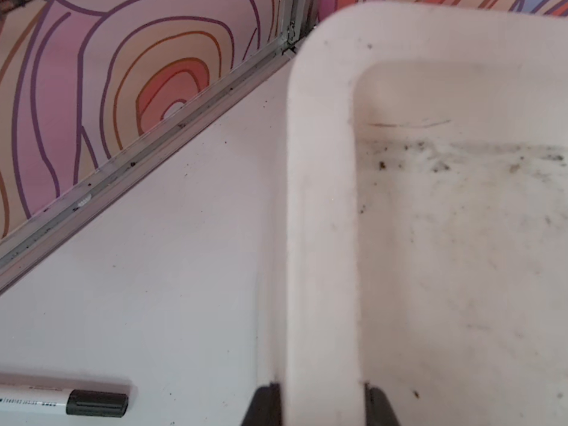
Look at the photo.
Input: What depth does the camera see the surface at (186, 29) at, in cm? Roughly is fine. Just the number.
Output: 39
Input: whats closer to the camera the surface at (67, 83) or the surface at (447, 331)
Output: surface at (447, 331)
Input: Tell me the distance from the viewpoint to the surface at (79, 293). Measure in cm. Roughly is fine. Just the number.
Output: 35
Input: How far is the surface at (67, 83) to the surface at (186, 29), in cm? Roughly is fine. Just the number.
Output: 12
